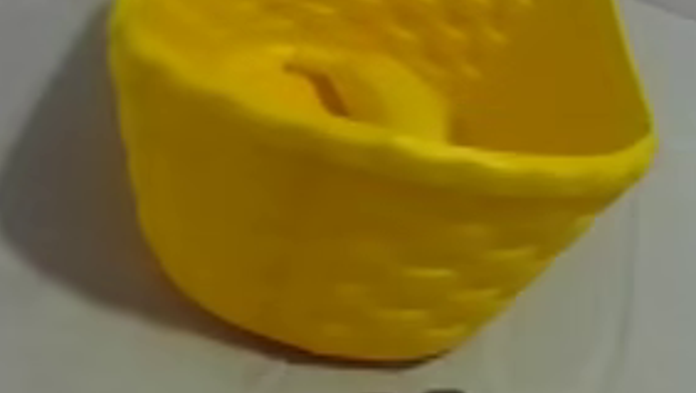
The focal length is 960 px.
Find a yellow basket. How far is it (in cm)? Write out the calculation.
Location: (359, 265)
Opposite edges: (112, 11), (605, 208)
Span in the image = √((605 − 112)² + (208 − 11)²) = 531 px
True span ≈ 18.1 cm
Distance from the camera = focal length × true span / span in the image = 960 × 18.1 / 531 = 32.7 cm
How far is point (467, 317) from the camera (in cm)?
36.0
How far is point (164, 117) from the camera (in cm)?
30.5
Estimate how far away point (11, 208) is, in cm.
39.1
